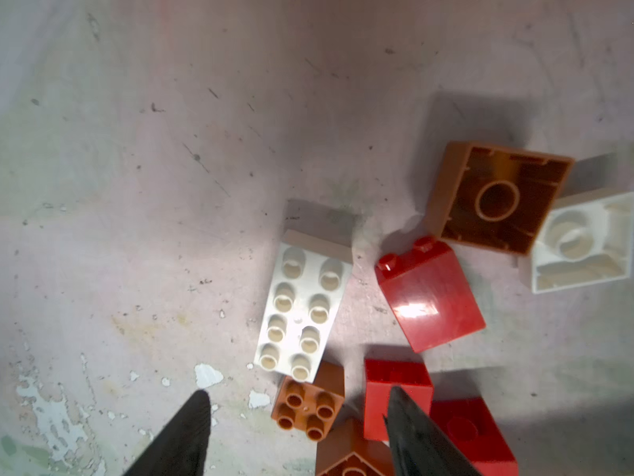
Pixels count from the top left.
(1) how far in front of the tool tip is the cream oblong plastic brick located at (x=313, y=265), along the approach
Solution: Around 39 millimeters.
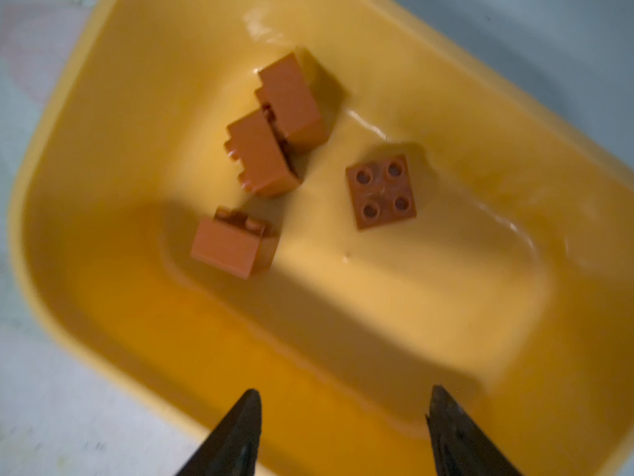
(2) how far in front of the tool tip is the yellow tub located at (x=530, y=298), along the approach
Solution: Around 69 millimeters.
